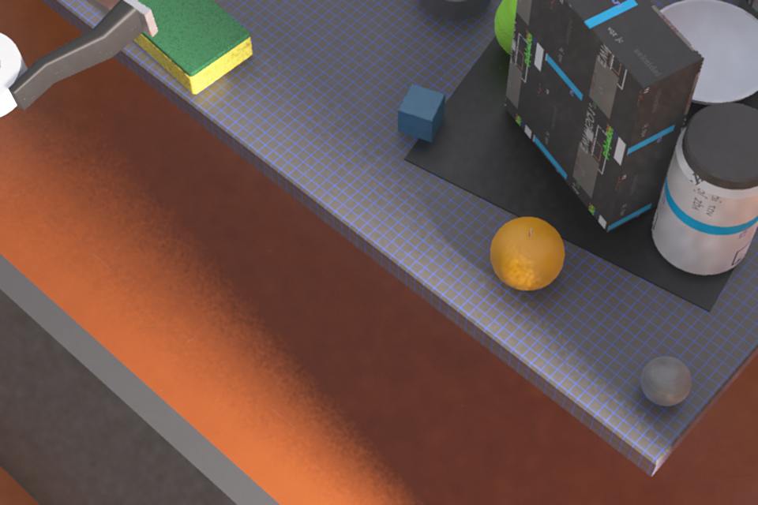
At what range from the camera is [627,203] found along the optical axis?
119.5 centimetres

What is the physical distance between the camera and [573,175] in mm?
1229

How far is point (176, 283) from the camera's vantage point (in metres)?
2.062

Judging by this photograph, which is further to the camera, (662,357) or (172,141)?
(172,141)

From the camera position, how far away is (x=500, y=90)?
4.285ft

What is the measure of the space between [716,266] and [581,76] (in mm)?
206

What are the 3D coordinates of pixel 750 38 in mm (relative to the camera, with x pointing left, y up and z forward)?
(-356, 205, 1315)

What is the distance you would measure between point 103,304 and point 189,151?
299 mm

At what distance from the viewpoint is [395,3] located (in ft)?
4.482

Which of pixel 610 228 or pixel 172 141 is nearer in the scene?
pixel 610 228

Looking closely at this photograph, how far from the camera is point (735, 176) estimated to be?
1.076 metres

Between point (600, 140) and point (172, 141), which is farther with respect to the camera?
point (172, 141)

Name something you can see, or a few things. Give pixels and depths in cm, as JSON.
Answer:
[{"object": "cube", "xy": [421, 113], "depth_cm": 125.1}, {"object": "box", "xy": [602, 97], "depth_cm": 111.1}]

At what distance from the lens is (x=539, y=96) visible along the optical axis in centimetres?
121.6

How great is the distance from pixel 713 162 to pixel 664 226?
10.5 centimetres

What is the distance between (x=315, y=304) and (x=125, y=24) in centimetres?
118.8

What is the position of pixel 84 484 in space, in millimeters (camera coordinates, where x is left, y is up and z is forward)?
(305, -240, 1423)

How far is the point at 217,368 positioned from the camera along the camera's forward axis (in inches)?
78.26
